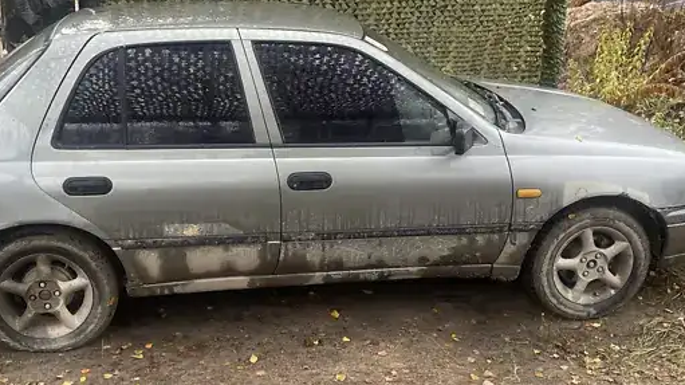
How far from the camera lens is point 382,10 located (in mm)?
6732

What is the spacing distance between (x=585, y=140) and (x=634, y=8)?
17.1 ft

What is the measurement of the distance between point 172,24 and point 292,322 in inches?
65.1

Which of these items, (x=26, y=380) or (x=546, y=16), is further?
(x=546, y=16)

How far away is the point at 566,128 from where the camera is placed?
411cm

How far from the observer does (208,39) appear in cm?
370

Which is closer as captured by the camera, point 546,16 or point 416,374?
point 416,374

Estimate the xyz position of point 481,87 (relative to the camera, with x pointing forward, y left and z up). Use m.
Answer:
(4.74, -0.84, 0.63)

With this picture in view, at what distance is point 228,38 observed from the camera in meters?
3.72

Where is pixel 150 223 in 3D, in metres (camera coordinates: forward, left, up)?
(3.62, 0.90, -0.14)

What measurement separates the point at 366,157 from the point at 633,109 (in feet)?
13.9

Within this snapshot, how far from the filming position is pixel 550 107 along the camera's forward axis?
4455 mm

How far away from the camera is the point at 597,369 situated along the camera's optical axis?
12.5 feet

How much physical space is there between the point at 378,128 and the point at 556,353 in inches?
56.2

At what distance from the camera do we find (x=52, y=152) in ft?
11.5

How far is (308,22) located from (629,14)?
5.67 m

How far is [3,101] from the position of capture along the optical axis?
11.6 feet

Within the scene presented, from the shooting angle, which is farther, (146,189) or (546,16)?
(546,16)

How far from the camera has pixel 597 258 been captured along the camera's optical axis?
13.5ft

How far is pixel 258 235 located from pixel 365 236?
532 mm

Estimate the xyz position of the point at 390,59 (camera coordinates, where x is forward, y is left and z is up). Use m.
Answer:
(3.85, -0.24, 0.66)
